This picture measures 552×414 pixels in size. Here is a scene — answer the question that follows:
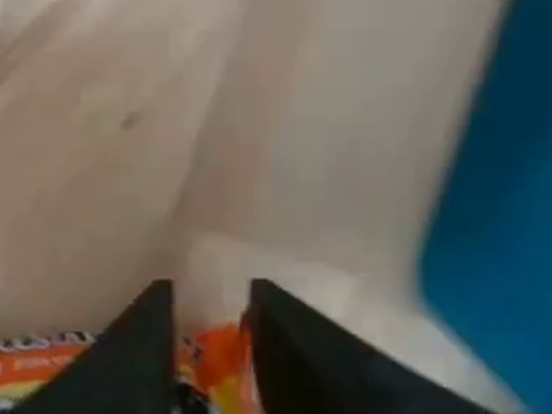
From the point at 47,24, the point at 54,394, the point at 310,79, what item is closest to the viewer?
the point at 54,394

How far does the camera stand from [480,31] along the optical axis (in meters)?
0.130

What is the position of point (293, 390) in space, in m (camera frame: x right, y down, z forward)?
(0.002, 0.027, 0.085)

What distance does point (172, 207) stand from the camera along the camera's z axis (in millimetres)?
114

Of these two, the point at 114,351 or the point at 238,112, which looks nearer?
the point at 114,351

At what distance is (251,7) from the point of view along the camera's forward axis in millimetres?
111

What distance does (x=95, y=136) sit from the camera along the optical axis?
0.346 ft

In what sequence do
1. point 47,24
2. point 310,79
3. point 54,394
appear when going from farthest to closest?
point 310,79 > point 47,24 > point 54,394

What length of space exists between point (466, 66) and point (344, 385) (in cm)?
8.7

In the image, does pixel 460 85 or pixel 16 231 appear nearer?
pixel 16 231

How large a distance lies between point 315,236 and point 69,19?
68mm

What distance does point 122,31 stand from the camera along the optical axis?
0.339 ft

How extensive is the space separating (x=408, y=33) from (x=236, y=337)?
7.3 cm

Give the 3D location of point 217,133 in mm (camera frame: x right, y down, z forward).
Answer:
(-12, -15, 114)

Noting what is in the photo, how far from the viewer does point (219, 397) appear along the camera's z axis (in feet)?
0.334

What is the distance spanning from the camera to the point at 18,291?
106 mm

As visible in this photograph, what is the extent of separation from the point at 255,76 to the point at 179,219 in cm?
3.3

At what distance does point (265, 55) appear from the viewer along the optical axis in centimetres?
11.4

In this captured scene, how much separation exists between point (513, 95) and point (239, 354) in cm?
7.6

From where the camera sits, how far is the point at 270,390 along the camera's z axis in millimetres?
95

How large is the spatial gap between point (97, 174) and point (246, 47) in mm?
39

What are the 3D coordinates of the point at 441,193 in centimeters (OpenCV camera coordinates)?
(3.6, -0.3, 13.5)
